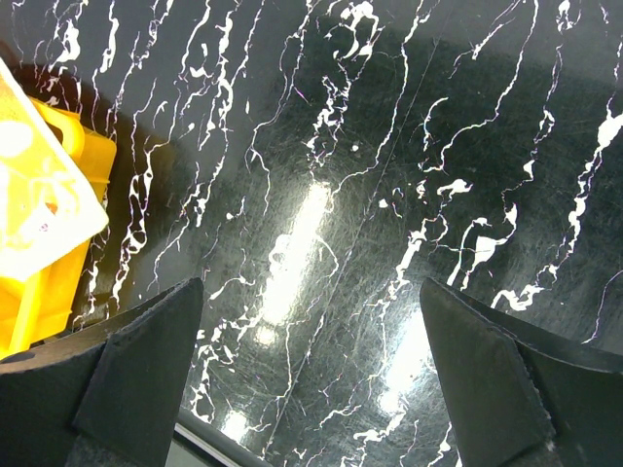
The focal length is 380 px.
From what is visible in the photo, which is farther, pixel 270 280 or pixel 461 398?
pixel 270 280

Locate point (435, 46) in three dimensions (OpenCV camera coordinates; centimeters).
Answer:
(8.7, -13.8, 27.3)

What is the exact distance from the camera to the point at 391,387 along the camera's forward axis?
302mm

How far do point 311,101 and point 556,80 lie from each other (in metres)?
0.172

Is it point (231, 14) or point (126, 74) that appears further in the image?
point (126, 74)

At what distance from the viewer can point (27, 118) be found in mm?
316

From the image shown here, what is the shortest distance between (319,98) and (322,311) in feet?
0.568

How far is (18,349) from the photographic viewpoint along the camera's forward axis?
0.357m

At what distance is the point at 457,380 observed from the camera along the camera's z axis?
0.369 ft

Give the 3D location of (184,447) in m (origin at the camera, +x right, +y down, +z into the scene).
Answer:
(-0.131, 0.209, 0.377)

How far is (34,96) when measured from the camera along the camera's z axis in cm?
41.0

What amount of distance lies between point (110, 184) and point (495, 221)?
357mm

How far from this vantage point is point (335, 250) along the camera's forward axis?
0.310 metres

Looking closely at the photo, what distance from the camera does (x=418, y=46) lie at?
277 mm

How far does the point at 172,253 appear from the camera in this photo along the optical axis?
14.32 inches

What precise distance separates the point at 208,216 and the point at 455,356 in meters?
0.277

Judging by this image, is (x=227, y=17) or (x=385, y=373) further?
(x=227, y=17)

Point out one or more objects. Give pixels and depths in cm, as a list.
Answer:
- bin (39, 293): 34.9 cm
- towel (29, 195): 32.4 cm
